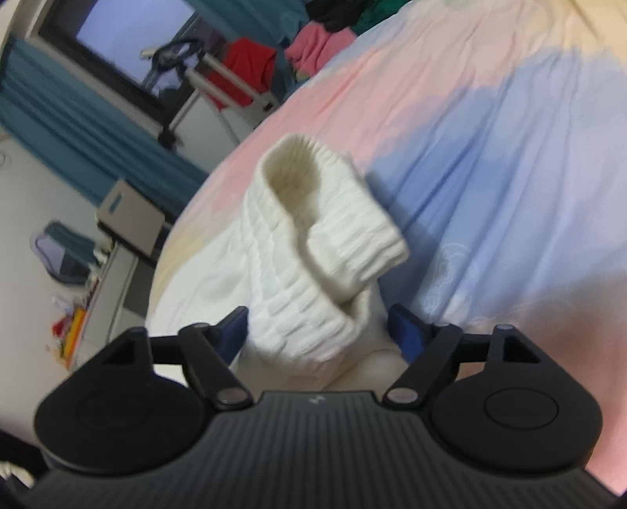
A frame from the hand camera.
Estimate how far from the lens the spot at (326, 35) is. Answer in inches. Its depth is about 43.3 in.
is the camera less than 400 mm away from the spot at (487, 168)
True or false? true
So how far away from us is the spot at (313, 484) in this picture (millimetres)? 37 mm or so.
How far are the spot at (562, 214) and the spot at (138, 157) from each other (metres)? Straight line: 2.022 m.
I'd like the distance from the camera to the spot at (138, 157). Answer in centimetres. 154.6 cm or so.
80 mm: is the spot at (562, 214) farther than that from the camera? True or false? true
